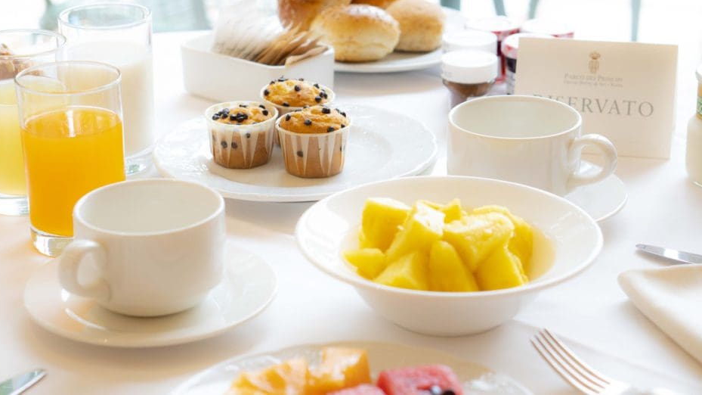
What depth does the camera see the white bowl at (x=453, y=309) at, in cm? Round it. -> 77
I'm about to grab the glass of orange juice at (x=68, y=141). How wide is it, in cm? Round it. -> 6
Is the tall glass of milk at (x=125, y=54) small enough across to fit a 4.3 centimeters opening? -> No.
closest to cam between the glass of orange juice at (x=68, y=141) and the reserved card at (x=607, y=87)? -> glass of orange juice
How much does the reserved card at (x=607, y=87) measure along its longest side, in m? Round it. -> 0.12
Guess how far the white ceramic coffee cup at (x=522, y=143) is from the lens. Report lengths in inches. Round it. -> 36
